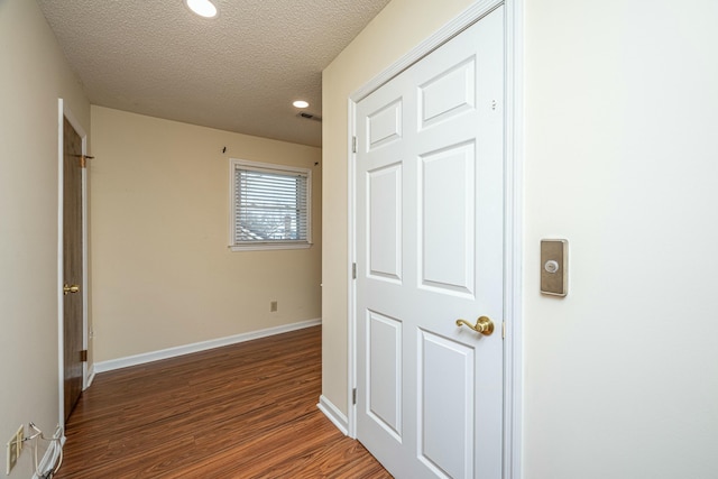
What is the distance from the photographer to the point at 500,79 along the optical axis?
105 centimetres

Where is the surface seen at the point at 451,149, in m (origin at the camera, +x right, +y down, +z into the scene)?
(0.38, -0.37, 1.24)

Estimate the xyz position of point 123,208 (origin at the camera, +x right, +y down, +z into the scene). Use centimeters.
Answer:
(-232, -31, 295)

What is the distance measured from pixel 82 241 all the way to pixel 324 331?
2.19 meters

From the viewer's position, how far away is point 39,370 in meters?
1.57

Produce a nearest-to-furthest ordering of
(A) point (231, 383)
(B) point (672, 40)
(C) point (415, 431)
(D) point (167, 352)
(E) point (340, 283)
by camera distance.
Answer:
1. (B) point (672, 40)
2. (C) point (415, 431)
3. (E) point (340, 283)
4. (A) point (231, 383)
5. (D) point (167, 352)

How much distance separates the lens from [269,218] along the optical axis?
390 cm

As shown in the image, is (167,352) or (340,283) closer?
(340,283)

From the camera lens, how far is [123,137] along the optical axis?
2.94 meters

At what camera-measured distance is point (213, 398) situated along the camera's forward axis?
7.79 ft

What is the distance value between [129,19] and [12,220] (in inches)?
48.0

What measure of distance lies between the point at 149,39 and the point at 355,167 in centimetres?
148

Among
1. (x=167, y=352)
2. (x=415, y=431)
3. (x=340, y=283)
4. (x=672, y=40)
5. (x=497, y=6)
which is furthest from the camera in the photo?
(x=167, y=352)

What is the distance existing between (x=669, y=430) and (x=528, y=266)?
1.64ft

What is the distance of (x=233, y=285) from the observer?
11.8ft

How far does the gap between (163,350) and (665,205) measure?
391 cm

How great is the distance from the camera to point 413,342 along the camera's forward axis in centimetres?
146

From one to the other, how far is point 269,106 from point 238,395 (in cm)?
255

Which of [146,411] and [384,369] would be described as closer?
[384,369]

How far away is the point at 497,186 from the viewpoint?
3.53 ft

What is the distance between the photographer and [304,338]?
12.3 ft

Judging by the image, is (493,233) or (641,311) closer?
(641,311)

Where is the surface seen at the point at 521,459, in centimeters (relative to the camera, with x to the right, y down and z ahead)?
(55, 75, 102)
